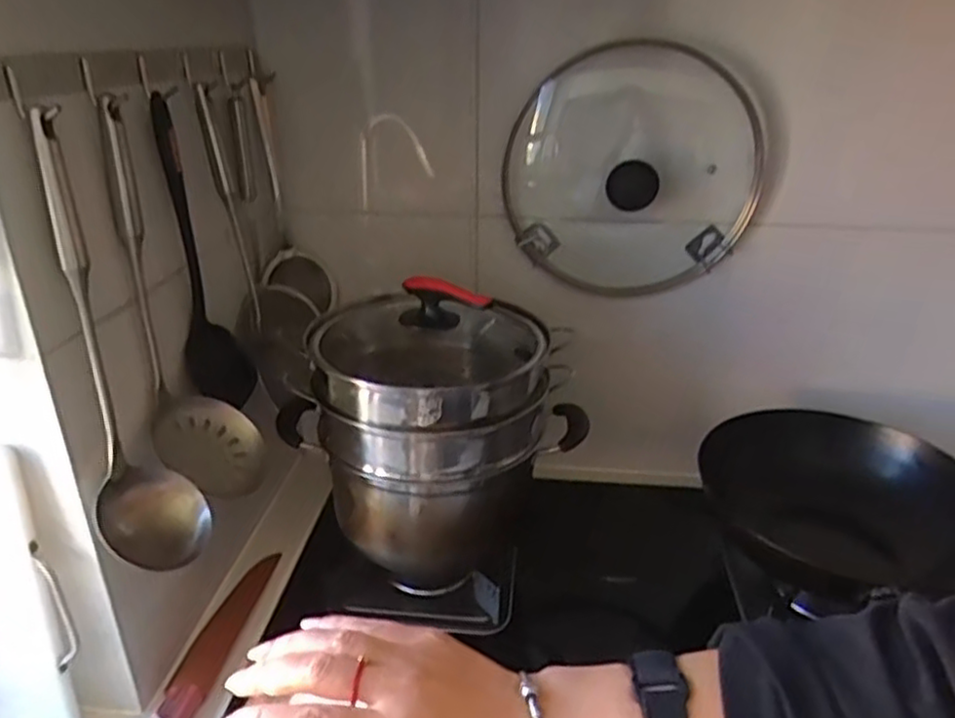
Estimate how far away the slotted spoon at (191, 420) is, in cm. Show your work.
Opposite edges: (96, 103), (257, 488)
True size parallel to the image plane ≈ 36.9 cm
Size in the image = sqrt((257 - 96)^2 + (488 - 103)^2) = 417 px
Focal length ≈ 700 px
Distance from the camera = focal length * true size / size in the image = 700 * 36.9 / 417 = 61.9 cm
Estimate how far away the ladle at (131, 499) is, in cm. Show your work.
Opposite edges: (29, 113), (198, 555)
True size parallel to the image plane ≈ 34.5 cm
Size in the image = sqrt((198 - 29)^2 + (555 - 113)^2) = 473 px
Distance from the camera = focal length * true size / size in the image = 700 * 34.5 / 473 = 51.1 cm
